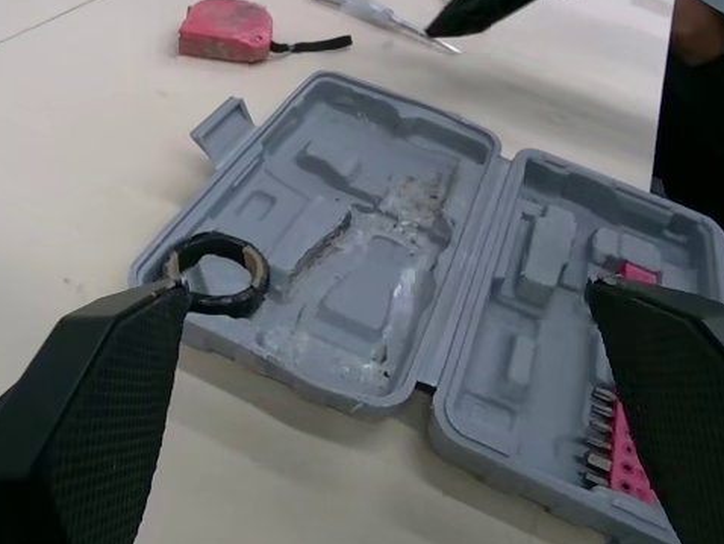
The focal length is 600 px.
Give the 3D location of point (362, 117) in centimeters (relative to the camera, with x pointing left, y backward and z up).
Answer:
(0.0, -34.9, 9.2)

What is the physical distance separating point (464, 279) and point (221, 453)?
0.13m

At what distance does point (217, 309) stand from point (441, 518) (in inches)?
4.38

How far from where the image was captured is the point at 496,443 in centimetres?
21.1

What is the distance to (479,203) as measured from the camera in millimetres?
303

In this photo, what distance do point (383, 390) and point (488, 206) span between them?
4.66 inches

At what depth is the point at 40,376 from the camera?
64 mm

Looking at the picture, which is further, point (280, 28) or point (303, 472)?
point (280, 28)

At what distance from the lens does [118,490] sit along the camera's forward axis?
73mm

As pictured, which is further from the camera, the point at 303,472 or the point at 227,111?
the point at 227,111

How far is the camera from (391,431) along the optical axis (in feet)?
0.74

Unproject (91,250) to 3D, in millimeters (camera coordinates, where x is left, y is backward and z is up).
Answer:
(119, -257, 9)

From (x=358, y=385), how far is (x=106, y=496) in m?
0.17

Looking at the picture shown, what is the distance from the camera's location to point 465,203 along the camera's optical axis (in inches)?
12.04

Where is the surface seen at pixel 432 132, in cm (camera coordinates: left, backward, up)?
(-4.1, -34.8, 8.2)

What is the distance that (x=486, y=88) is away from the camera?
42.0 cm

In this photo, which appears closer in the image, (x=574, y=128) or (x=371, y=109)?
(x=371, y=109)

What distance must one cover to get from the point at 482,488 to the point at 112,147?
241 millimetres

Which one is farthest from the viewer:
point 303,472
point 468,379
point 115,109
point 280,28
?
point 280,28

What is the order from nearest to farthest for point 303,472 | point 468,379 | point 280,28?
point 303,472, point 468,379, point 280,28

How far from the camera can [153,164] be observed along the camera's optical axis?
0.30 metres

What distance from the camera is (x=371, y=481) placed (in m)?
0.21

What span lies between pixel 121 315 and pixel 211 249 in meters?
0.18
